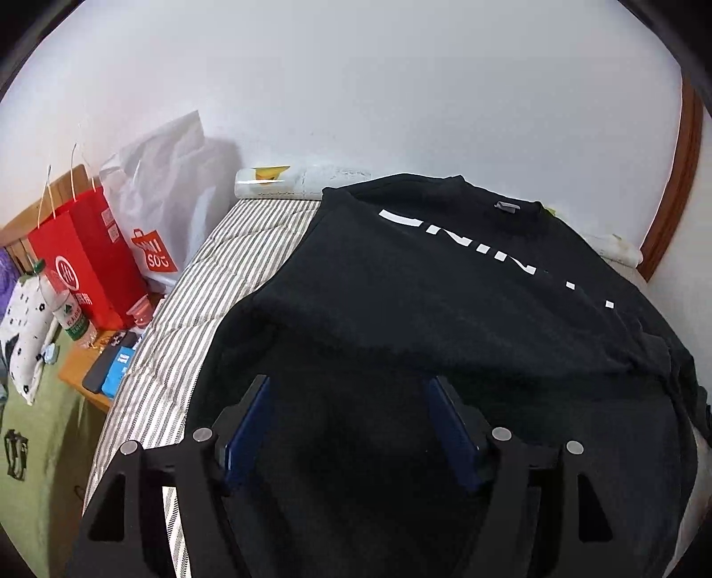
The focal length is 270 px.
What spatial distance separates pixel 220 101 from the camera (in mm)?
324

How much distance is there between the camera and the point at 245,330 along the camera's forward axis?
0.659 ft

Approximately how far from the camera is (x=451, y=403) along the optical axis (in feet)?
0.295

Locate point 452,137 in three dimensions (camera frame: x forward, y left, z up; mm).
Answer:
(363, -164, 279)

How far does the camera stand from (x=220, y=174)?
15.36 inches

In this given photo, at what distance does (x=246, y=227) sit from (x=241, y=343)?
0.688 feet

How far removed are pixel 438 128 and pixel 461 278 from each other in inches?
10.58

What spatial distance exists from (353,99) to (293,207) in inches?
7.94

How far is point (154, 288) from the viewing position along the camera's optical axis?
45.8 cm

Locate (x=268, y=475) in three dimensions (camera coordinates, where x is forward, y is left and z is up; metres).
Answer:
(0.137, 0.051, -0.101)

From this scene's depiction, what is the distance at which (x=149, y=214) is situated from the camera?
326 mm

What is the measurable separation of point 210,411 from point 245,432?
0.101 metres

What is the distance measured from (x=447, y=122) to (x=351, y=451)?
0.459m

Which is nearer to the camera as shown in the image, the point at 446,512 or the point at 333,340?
the point at 446,512

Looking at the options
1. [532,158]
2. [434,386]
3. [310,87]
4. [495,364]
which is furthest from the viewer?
[532,158]

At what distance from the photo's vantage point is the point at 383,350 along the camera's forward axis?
212 millimetres

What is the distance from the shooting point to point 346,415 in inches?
6.70

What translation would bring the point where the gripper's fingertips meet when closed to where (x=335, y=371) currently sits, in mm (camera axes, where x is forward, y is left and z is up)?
(65, 12, -12)

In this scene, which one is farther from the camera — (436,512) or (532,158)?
(532,158)

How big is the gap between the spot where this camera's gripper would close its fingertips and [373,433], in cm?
5.7

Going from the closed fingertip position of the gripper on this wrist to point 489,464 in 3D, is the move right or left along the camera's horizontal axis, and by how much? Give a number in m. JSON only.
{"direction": "right", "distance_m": 0.040}

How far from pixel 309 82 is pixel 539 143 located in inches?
15.90

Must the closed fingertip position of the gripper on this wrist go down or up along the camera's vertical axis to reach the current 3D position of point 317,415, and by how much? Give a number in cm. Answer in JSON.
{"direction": "down", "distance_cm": 3.6}

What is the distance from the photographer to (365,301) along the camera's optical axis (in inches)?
9.72

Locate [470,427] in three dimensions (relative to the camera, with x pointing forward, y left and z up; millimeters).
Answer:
(76, -38, -38)

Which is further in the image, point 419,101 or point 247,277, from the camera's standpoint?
point 419,101

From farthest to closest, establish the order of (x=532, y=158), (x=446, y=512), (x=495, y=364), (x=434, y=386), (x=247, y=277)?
(x=532, y=158)
(x=247, y=277)
(x=495, y=364)
(x=446, y=512)
(x=434, y=386)
